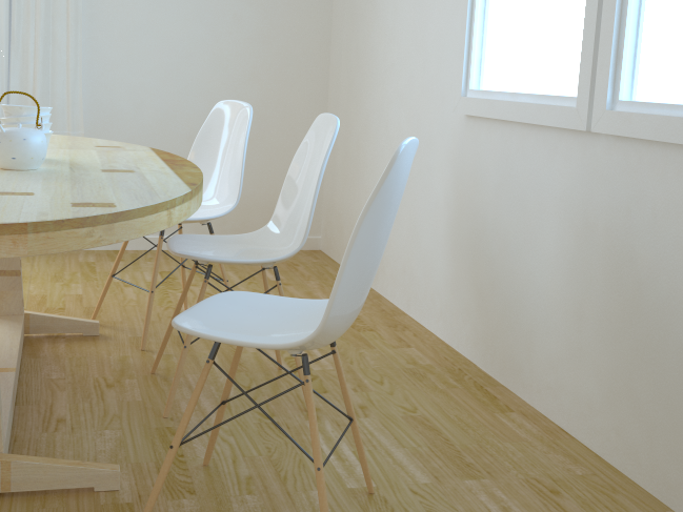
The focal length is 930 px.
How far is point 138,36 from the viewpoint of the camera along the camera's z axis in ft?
16.1

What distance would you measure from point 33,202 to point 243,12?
132 inches

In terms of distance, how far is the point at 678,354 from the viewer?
2.34 metres

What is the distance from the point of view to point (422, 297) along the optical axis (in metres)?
3.93

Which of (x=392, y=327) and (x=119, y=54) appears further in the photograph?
(x=119, y=54)

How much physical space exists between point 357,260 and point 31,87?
3387 mm

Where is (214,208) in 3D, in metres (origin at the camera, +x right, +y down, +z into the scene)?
(-0.50, -0.19, 3.63)

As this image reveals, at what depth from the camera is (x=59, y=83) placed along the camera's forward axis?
4.77 m

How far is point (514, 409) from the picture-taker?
301 centimetres

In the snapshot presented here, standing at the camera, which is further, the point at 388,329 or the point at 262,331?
the point at 388,329

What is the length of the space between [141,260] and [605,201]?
9.45 ft

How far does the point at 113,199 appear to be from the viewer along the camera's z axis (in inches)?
80.3

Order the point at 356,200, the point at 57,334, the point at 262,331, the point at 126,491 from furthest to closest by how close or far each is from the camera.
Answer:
the point at 356,200
the point at 57,334
the point at 126,491
the point at 262,331

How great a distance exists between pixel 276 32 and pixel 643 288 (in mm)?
3174

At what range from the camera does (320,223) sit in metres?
5.42

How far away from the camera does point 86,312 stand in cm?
381

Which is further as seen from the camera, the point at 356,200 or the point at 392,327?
the point at 356,200

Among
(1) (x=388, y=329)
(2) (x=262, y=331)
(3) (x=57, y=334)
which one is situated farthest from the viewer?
(1) (x=388, y=329)

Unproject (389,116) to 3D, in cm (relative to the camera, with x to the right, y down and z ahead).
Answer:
(22, -65, 430)

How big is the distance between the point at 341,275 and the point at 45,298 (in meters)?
2.51

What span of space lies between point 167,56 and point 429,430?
2962 mm

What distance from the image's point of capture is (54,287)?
4.19 metres

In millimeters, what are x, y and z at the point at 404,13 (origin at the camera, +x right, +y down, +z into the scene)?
(281, -1081, 4109)
